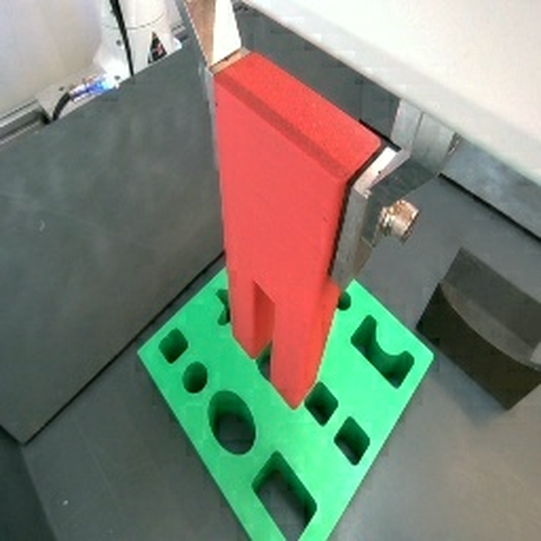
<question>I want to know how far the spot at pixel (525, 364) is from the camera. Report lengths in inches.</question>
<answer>13.3</answer>
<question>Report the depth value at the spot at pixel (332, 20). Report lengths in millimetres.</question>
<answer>76</answer>
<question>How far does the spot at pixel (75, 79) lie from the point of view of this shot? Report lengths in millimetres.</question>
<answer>668</answer>
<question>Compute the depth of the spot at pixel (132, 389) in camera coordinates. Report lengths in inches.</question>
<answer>15.5</answer>
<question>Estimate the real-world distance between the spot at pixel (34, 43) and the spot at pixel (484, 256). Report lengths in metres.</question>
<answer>0.846</answer>
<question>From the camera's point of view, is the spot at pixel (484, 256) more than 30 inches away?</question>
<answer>No.</answer>
